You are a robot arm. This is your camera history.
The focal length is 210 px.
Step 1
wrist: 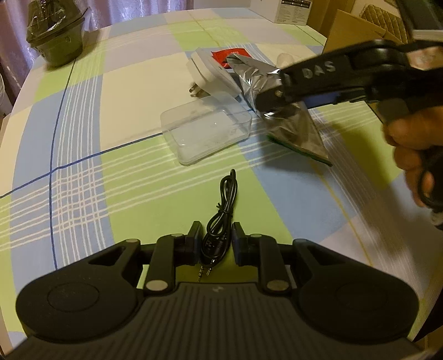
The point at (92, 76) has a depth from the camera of 27.3 cm.
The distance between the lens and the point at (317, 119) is 25.7 cm.
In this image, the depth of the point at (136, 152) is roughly 20.9 cm.
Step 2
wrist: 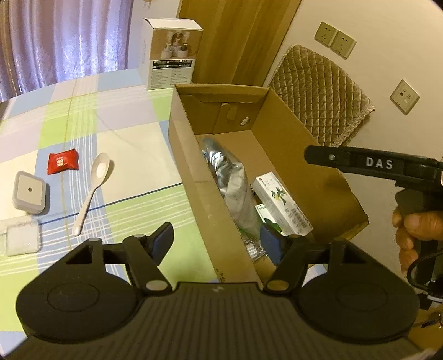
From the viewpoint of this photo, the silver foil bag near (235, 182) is 28.8 cm away.
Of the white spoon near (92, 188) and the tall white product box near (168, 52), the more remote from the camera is the tall white product box.
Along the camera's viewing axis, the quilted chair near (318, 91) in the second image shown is 65.9 cm out.
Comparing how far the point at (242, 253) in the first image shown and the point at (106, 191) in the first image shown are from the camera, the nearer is the point at (242, 253) in the first image shown.
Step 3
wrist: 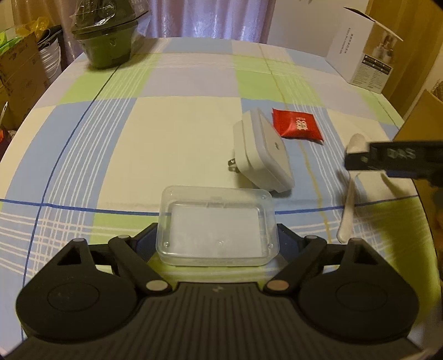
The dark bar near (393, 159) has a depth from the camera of 12.4 cm.
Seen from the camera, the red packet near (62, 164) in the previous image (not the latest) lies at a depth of 30.3 cm.
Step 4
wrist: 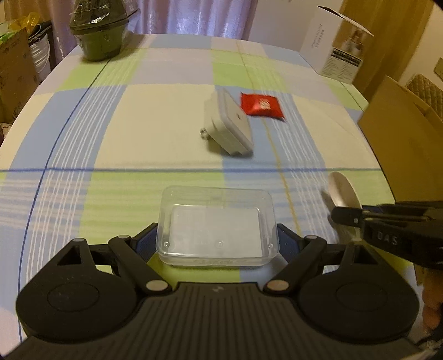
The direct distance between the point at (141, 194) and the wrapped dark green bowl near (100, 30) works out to 33.1 cm.
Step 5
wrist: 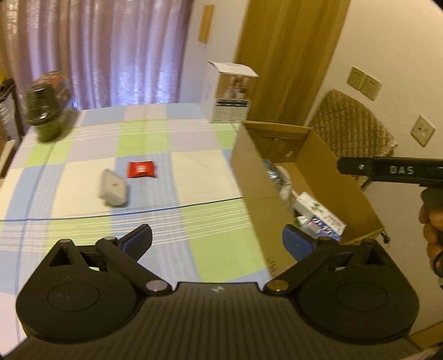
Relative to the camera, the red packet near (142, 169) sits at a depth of 45.4 cm.
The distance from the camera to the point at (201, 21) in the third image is 103.2 cm.
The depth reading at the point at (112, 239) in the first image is 16.3 cm.
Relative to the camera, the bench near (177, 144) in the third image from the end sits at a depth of 21.8 cm.
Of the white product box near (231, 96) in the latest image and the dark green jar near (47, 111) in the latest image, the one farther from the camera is the white product box.
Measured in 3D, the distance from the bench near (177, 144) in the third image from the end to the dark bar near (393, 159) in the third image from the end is 21.0 cm.
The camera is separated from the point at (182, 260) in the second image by 29.3 cm.
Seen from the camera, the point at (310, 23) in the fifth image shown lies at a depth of 62.7 cm.
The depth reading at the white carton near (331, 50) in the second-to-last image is 39.2 cm.
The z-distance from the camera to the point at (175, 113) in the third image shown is 24.6 cm.
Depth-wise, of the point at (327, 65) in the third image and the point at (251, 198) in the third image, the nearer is the point at (251, 198) in the third image.
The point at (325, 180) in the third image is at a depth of 21.1 cm.
